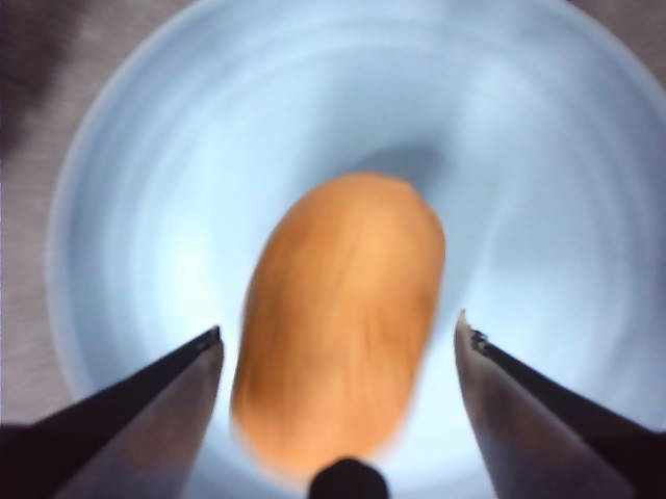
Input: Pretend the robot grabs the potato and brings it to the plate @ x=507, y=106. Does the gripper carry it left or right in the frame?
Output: right
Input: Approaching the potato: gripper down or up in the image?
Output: up
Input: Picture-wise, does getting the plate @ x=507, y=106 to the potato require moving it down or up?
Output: down
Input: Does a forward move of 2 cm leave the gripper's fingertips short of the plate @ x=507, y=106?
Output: yep
